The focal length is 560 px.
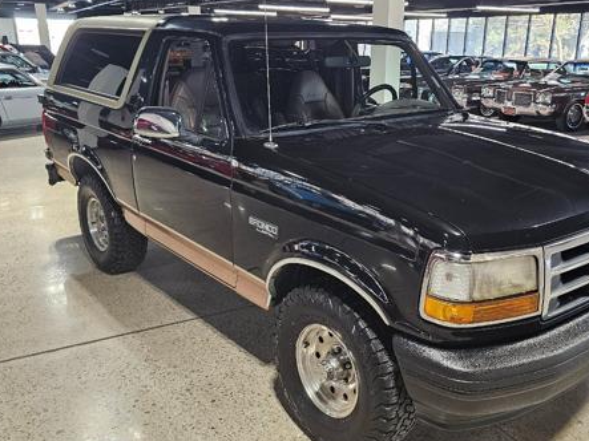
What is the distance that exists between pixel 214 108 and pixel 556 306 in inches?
74.8

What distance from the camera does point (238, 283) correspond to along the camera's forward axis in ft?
9.48

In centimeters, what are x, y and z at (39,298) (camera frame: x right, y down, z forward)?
(-179, 55, 411)

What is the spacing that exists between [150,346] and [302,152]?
5.32 feet

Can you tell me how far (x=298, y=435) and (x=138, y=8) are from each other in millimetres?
24947

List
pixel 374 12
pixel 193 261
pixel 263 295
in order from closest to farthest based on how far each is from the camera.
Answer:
pixel 263 295 → pixel 193 261 → pixel 374 12

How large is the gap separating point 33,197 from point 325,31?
16.1 feet

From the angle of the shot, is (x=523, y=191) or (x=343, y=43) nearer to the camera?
(x=523, y=191)

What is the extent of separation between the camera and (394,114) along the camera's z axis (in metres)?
3.19

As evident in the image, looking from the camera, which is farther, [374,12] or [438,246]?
[374,12]

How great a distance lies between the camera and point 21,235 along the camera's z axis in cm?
546

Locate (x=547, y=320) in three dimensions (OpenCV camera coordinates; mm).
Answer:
(917, 365, 1959)

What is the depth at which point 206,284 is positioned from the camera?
14.0 ft

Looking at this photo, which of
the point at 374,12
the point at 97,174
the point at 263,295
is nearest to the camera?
the point at 263,295

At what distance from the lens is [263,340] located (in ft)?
11.3

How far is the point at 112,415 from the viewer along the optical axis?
9.10 ft

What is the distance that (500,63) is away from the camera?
1458 cm

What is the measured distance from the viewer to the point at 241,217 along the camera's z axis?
8.87 ft

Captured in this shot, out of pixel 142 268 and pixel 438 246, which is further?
pixel 142 268

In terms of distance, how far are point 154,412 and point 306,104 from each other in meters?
1.76

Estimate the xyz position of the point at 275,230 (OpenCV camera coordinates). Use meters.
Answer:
(-0.08, 0.04, 2.48)

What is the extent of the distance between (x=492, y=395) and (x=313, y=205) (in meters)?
0.98

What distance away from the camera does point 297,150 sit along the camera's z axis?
8.44 ft
